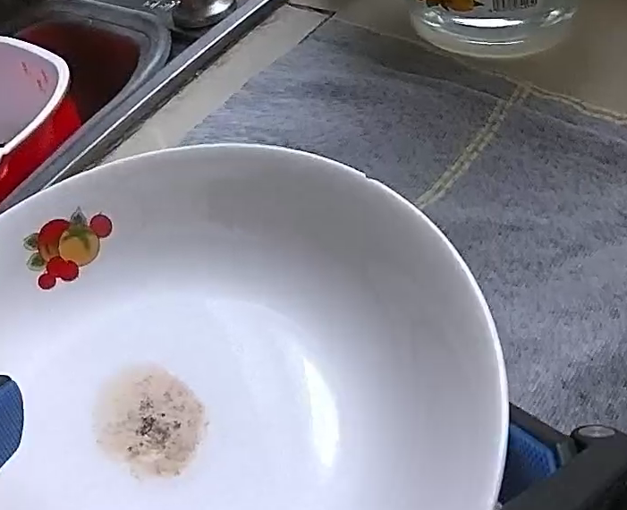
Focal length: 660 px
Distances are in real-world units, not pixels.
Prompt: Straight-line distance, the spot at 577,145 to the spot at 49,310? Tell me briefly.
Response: About 20.5 centimeters, straight-line.

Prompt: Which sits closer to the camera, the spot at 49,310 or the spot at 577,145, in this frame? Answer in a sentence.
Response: Pretty sure it's the spot at 49,310.

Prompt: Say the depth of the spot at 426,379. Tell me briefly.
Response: About 13.1 centimeters.

